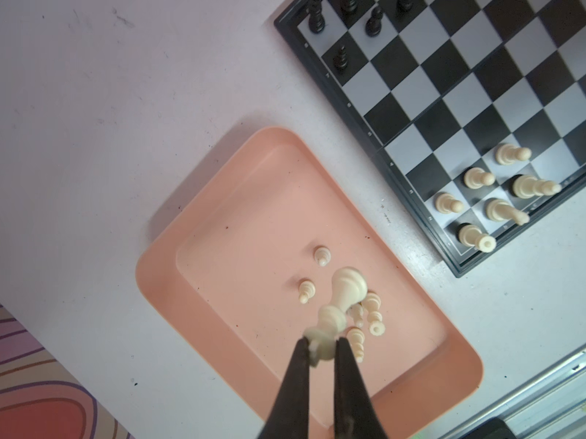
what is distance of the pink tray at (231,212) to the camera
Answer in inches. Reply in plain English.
The z-distance from the camera to the pink tray at (231,212) is 9.6 inches.

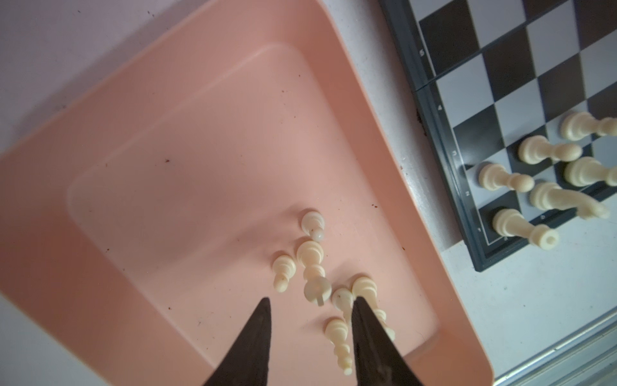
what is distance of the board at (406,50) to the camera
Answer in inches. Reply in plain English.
The z-distance from the camera to the board at (406,50) is 4.4 inches.

